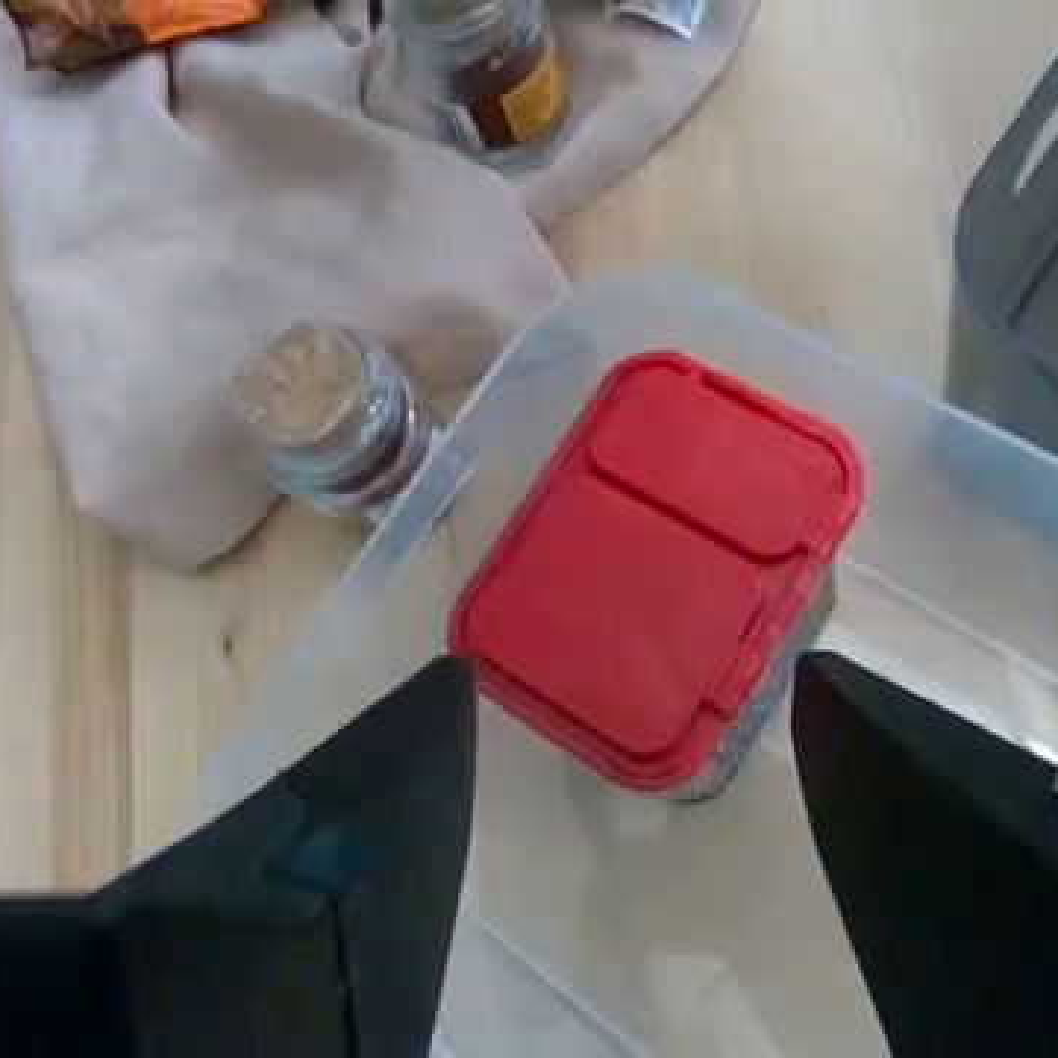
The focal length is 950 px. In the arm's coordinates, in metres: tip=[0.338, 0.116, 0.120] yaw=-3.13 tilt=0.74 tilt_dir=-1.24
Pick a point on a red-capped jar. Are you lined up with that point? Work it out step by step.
Red-capped jar: pixel (645, 603)
Where the gripper would land if it went straight down: (684, 729)
Offset right in the image ≈ -0.006 m
Offset up in the image ≈ 0.020 m
Image right, in the arm's axes = (cos(yaw), sin(yaw)) = (cos(-3.13), sin(-3.13)) = (-1.000, -0.012)
Image up, in the arm's axes = (-sin(yaw), cos(yaw)) = (0.012, -1.000)
Move = offset right · image right + offset up · image up = -0.006 · (-1.000, -0.012) + 0.020 · (0.012, -1.000) = (0.006, -0.020) m
Target = tip + move = (0.338, 0.116) + (0.006, -0.020) = (0.344, 0.096) m
Length of the move = √(0.006² + (-0.020)²) = 0.021 m
Lined up (within 0.02 m)? 0.021 ≥ 0.02, so no
